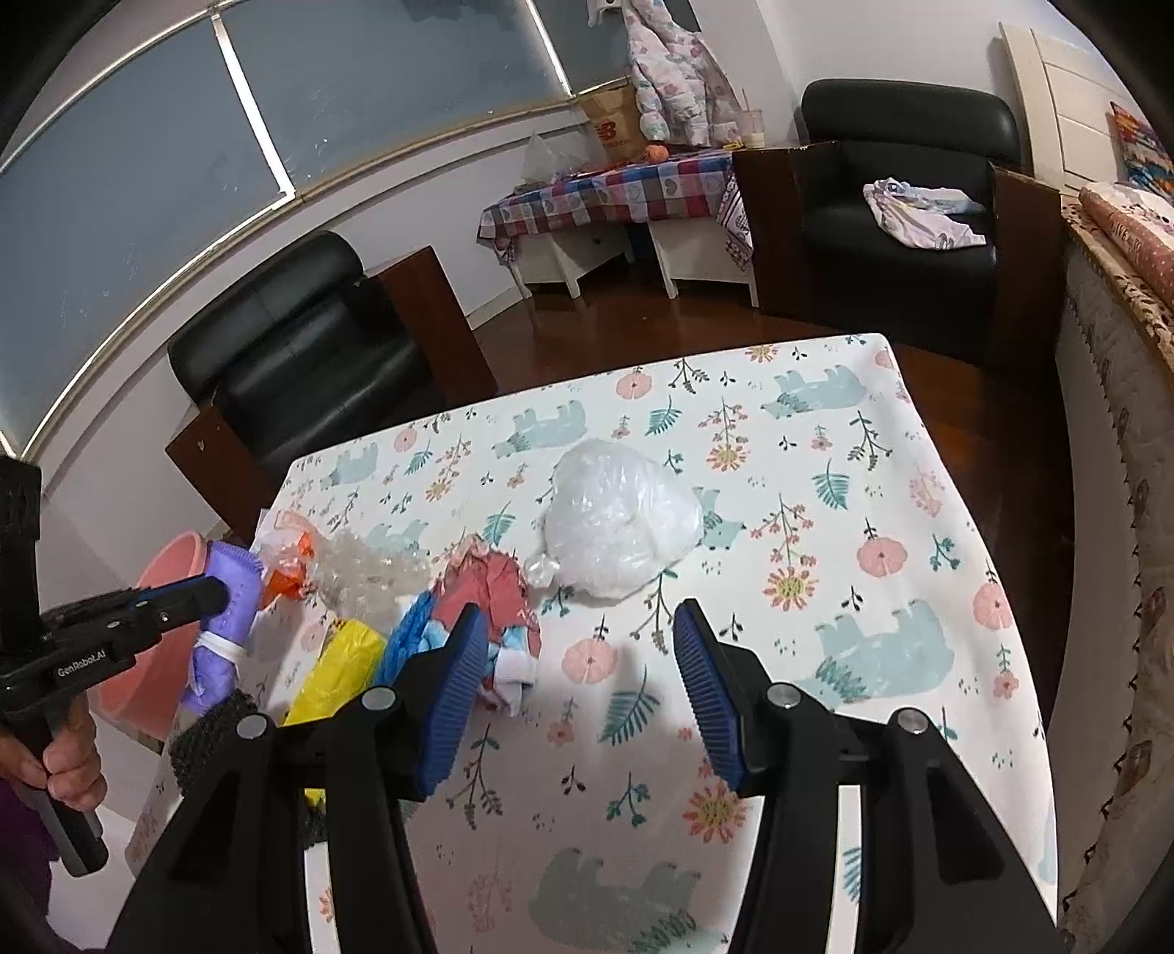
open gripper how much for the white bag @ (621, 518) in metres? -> 0.058 metres
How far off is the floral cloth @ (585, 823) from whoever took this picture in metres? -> 0.128 metres
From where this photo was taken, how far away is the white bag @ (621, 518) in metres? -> 0.169 metres
